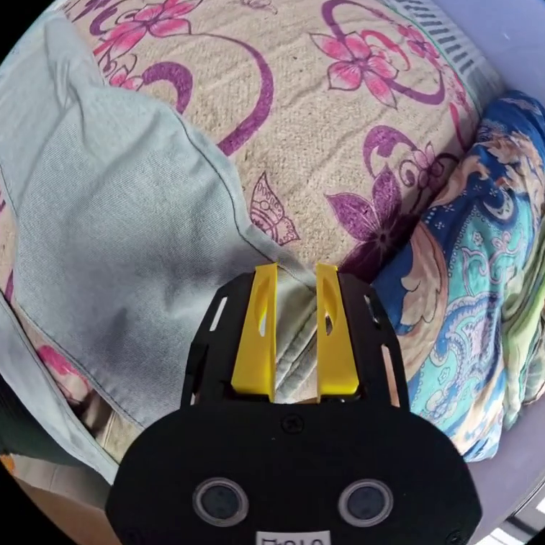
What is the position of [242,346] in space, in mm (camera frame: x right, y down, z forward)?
(-12, 28, 75)

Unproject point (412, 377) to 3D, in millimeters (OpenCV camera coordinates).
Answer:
(122, 96, 138)

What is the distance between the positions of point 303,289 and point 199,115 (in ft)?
0.646

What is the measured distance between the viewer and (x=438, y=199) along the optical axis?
7.34 inches

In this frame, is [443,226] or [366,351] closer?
[366,351]

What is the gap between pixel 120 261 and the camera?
0.148 m

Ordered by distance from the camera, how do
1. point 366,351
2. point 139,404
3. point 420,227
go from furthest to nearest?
point 420,227
point 139,404
point 366,351

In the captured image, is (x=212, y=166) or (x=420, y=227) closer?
(x=212, y=166)

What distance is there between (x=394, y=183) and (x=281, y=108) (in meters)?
0.156

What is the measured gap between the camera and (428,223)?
0.595ft

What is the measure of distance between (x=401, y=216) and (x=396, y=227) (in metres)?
0.017

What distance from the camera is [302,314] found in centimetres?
19.4

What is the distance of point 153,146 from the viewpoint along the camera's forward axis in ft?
0.402

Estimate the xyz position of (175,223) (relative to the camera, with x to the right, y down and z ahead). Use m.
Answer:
(-0.077, -0.038, 0.149)

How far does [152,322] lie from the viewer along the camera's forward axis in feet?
0.556

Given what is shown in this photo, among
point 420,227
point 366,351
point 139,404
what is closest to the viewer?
point 366,351

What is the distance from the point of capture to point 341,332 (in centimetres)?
7.5

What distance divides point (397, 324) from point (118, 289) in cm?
25.0

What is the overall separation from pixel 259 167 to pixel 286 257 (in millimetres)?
88

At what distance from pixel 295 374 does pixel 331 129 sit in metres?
0.257

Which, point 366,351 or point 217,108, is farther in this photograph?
point 217,108

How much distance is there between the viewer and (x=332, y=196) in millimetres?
192

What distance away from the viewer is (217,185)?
14.5 centimetres
